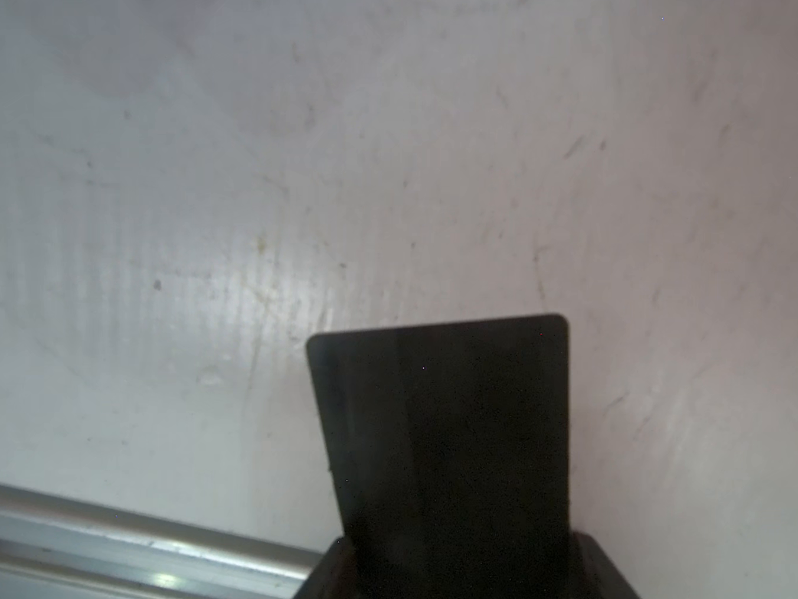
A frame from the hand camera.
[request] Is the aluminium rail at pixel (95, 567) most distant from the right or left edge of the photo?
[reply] right
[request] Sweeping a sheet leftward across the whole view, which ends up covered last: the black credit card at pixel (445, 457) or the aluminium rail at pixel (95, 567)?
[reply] the aluminium rail
